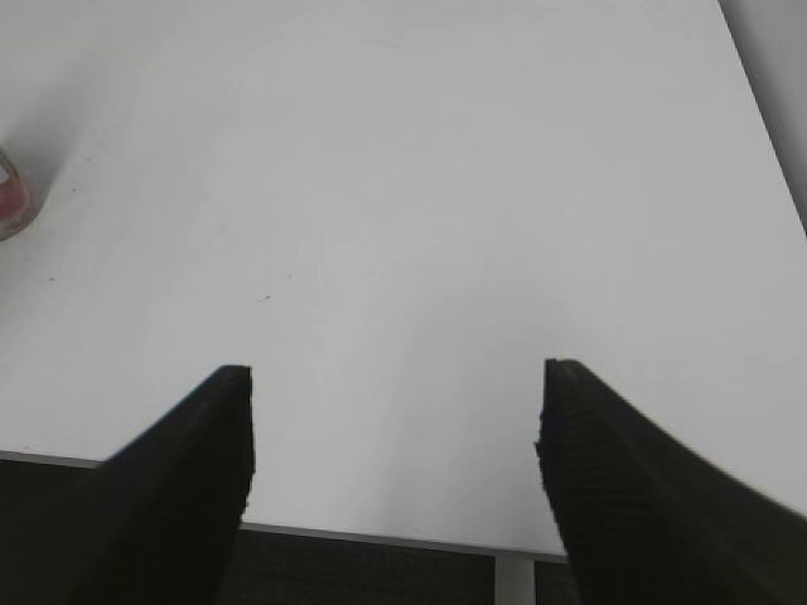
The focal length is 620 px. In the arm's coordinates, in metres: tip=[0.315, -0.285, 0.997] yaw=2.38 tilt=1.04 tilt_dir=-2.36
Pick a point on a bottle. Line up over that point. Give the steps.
Bottle: at (18, 211)
Going straight down, the gripper lands at: (372, 594)
Error right in the image ≈ -0.230 m
Error up in the image ≈ 0.222 m
Image right, in the arm's axes = (cos(yaw), sin(yaw)) = (cos(2.38), sin(2.38)) = (-0.724, 0.690)
Image up, in the arm's axes = (-sin(yaw), cos(yaw)) = (-0.690, -0.724)
Move = error right × image right + error up × image up = -0.230 × (-0.724, 0.690) + 0.222 × (-0.690, -0.724) = (0.013, -0.319) m
Target = tip + move = (0.315, -0.285) + (0.013, -0.319) = (0.328, -0.604) m
Length of the move = √(0.013² + (-0.319)²) = 0.319 m
Lined up to begin with (within 0.02 m)? 0.319 ≥ 0.02, so no
